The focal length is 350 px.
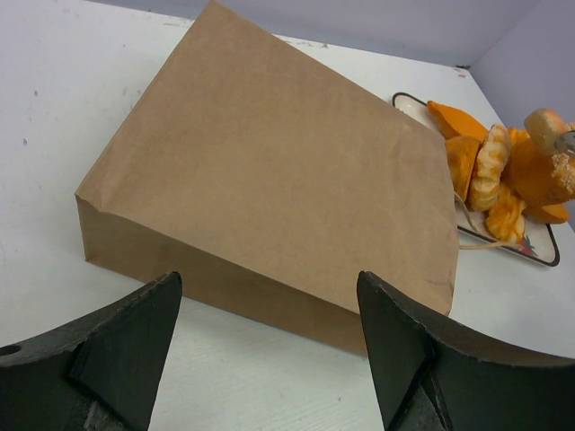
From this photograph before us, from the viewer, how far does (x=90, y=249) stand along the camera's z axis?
0.273 meters

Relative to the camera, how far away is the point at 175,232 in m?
0.231

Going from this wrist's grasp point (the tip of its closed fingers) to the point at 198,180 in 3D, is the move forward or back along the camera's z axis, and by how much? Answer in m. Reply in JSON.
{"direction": "forward", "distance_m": 0.102}

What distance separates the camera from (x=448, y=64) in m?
0.865

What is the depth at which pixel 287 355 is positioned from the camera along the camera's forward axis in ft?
1.116

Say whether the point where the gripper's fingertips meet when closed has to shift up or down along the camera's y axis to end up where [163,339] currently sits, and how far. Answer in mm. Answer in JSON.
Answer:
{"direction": "down", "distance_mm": 20}

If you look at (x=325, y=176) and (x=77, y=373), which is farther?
(x=325, y=176)

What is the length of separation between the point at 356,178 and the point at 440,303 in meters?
0.134

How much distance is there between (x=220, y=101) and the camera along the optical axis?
287 millimetres

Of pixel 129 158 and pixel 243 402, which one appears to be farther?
pixel 243 402

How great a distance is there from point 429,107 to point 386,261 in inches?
17.53

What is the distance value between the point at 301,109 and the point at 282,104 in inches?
0.75

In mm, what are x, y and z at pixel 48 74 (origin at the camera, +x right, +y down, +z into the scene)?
(-261, -154, 369)

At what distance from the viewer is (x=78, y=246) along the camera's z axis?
0.306 m

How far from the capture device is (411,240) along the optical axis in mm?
323

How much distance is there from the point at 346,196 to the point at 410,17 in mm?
563

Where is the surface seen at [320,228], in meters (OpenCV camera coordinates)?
(0.022, 0.008, 0.285)

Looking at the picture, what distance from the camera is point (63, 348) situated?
0.072m

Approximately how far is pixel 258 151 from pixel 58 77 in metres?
0.260

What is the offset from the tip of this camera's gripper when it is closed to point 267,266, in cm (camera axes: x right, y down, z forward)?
(-1.0, 1.0, 10.4)

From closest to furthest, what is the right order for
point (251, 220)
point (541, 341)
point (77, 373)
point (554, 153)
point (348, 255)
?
point (77, 373), point (251, 220), point (348, 255), point (554, 153), point (541, 341)

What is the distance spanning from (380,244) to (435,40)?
666mm

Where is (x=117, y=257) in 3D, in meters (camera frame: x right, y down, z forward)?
(-0.141, 0.031, 0.279)

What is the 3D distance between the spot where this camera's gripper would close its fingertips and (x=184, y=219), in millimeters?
112

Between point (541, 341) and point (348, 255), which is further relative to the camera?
point (541, 341)

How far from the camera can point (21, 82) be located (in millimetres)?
353

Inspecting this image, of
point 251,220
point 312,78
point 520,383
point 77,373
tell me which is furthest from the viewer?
point 312,78
